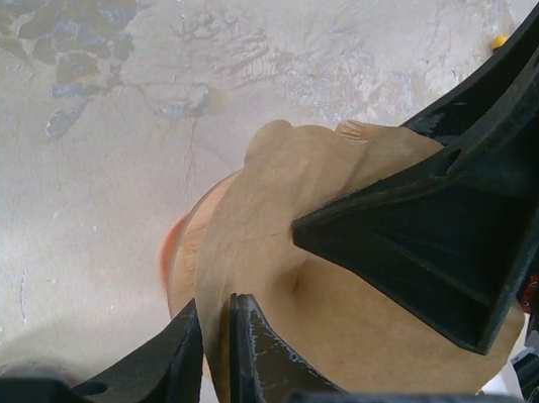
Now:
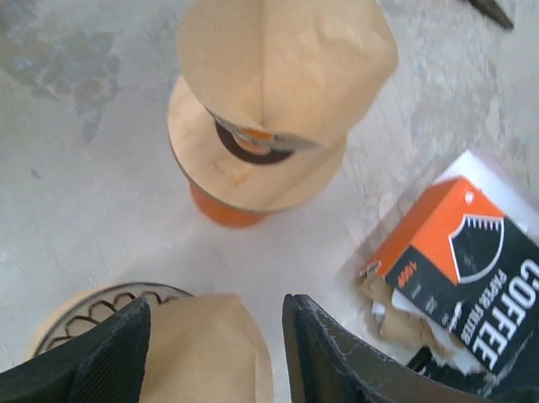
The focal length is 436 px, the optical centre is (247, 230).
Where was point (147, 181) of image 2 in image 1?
[113, 215]
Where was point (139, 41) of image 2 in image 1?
[167, 29]
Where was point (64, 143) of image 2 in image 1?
[20, 129]
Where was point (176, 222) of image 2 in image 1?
[132, 279]
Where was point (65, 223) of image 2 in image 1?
out of view
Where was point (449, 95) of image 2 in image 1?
hidden
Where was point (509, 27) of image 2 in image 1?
out of view
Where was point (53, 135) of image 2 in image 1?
[8, 113]
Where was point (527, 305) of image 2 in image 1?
out of view
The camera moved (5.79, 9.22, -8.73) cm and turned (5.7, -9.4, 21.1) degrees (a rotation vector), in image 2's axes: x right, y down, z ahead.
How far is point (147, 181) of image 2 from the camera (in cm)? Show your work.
In image 1: (113, 215)
Lens distortion: small
With the camera's turn undone = (113, 215) rotated by (-5.7, 9.4, -21.1) degrees = (197, 292)
Parallax in y = 292 - 181 = 111 px
Pixels from centre = 292 - 230 = 62 px
Depth = (focal length · move down - pixels from centre · move ahead) / parallax = (436 · 9.22 - 62 · (-8.73)) / 111 = (4019.92 - (-541.26)) / 111 = 4561.18 / 111 = 41.1 cm
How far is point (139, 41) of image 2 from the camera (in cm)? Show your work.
In image 1: (167, 29)
Lens distortion: small
With the camera's turn undone = (167, 29) rotated by (-5.7, 9.4, -21.1) degrees = (185, 110)
Parallax in y = 110 - 41 = 69 px
Pixels from centre = 110 - 230 = -120 px
Depth = (focal length · move down - pixels from centre · move ahead) / parallax = (436 · 9.22 - (-120) · (-8.73)) / 69 = (4019.92 - 1047.6) / 69 = 2972.32 / 69 = 43.1 cm
